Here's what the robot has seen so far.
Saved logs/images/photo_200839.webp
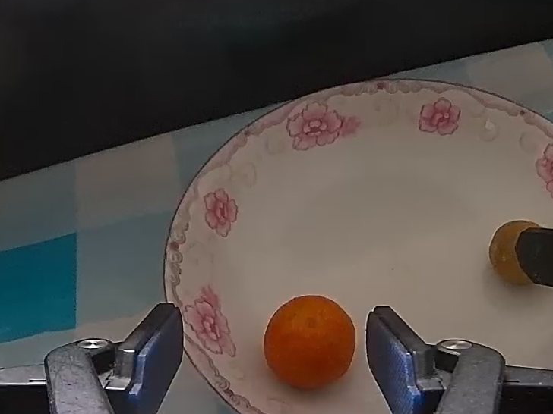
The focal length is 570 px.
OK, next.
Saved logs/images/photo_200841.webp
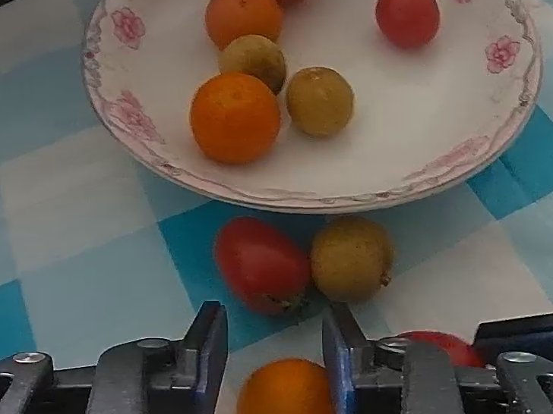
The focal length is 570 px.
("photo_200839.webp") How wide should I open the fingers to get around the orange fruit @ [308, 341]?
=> approximately 1.2 inches
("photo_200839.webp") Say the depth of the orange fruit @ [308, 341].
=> approximately 7.2 inches
